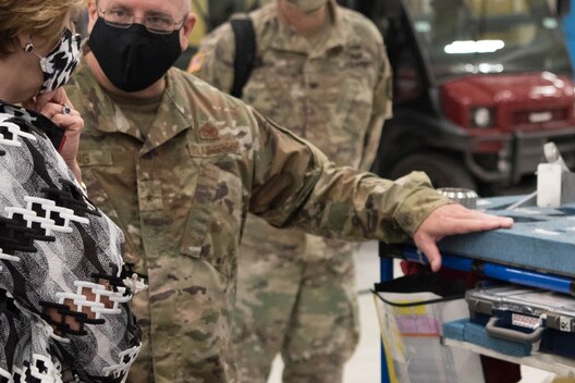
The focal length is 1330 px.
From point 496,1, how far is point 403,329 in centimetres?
613

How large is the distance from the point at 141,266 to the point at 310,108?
6.13ft

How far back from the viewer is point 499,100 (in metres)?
7.93

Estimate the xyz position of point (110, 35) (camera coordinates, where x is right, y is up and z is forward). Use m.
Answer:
(-0.33, 0.29, 2.50)

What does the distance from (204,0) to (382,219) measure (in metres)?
5.31

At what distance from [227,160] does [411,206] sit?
0.40 metres

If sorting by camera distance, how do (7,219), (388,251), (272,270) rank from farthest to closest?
1. (272,270)
2. (388,251)
3. (7,219)

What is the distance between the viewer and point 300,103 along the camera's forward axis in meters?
4.26

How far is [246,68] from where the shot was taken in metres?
4.27

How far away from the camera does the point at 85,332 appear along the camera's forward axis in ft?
5.81

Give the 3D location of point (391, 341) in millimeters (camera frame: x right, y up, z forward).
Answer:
(226, -325, 2876)

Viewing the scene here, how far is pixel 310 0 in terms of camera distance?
4187 mm

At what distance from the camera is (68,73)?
1885 mm

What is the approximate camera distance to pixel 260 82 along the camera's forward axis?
14.0ft

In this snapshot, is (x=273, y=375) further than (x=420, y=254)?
Yes

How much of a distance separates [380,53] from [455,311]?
6.05 feet

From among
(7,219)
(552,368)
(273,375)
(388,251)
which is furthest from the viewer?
(273,375)

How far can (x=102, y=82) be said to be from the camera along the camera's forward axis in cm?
257

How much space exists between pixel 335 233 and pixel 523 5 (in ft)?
20.7

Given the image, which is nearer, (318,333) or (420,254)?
(420,254)

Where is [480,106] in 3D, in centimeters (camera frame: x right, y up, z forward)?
(116, 51, 790)

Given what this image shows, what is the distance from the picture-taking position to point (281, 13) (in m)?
4.28

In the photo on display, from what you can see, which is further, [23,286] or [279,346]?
[279,346]
